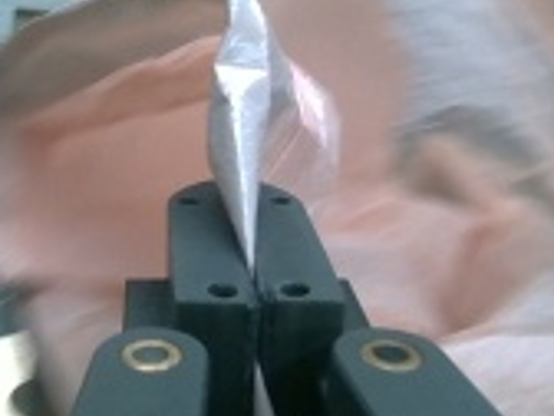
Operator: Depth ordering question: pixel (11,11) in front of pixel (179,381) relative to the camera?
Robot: Nope.
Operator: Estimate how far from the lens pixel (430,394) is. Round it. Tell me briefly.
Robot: Close to 0.07 m.
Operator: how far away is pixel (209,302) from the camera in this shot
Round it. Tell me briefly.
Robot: Depth: 0.08 m.
